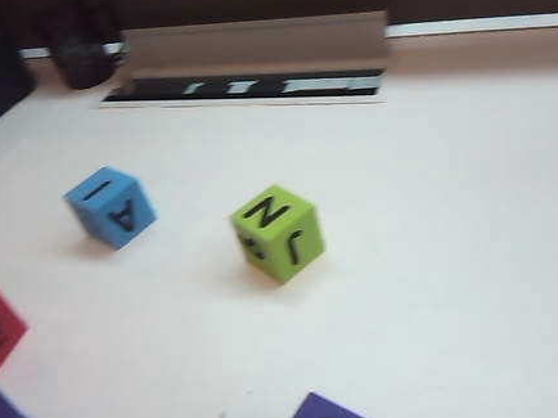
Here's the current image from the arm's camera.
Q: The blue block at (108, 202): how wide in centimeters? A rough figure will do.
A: 7
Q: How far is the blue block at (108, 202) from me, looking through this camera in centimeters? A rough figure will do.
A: 52
